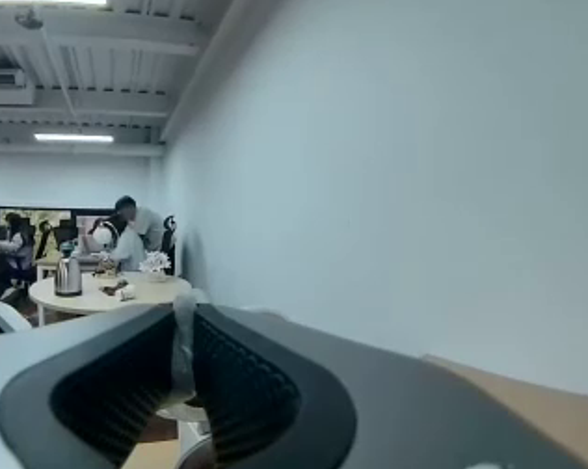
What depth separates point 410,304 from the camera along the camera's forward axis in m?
0.93

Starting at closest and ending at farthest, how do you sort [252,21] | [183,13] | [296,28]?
[296,28], [252,21], [183,13]

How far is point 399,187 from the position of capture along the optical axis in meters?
0.92

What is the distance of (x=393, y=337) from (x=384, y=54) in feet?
2.97

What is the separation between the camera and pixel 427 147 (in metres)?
0.81

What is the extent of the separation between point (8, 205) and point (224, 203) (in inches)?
156.14

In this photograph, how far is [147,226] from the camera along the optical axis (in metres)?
2.78

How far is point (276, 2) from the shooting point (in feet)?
4.00

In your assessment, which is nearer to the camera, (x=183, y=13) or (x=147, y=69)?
(x=183, y=13)

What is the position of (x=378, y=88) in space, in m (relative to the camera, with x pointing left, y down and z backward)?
(-0.309, -0.462, -0.898)

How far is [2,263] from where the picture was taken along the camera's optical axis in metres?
2.23

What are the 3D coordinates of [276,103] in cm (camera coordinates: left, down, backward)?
(6.2, -68.5, -140.7)

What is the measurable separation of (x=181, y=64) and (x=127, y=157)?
6.928ft

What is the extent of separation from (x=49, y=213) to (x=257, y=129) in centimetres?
399.1

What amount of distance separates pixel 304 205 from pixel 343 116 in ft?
1.44

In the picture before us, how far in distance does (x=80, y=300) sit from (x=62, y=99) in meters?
3.18

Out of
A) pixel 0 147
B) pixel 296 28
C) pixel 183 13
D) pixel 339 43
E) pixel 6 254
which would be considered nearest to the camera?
pixel 339 43

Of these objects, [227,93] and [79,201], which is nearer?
[227,93]

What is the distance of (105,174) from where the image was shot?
12.179ft

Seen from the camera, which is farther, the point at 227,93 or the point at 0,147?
the point at 0,147

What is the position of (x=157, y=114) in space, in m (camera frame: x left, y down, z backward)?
(1.807, -1.636, -3.280)

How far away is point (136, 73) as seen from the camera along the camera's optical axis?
2.57 metres

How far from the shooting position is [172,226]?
2794 millimetres
